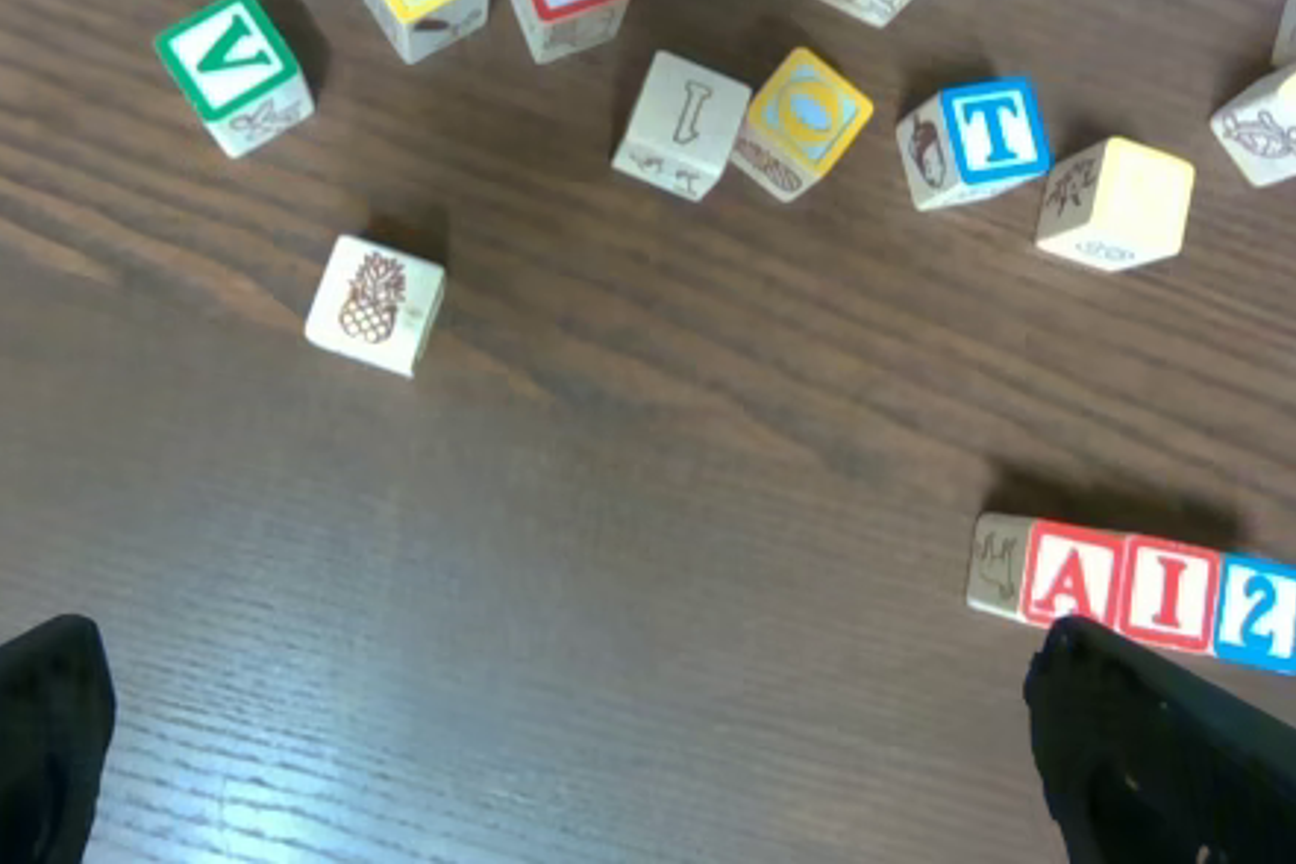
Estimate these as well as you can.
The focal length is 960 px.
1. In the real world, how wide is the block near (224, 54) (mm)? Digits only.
30
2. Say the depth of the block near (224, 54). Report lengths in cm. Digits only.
26.1
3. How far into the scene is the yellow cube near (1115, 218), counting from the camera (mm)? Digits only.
286
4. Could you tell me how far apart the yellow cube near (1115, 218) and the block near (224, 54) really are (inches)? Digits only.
10.4
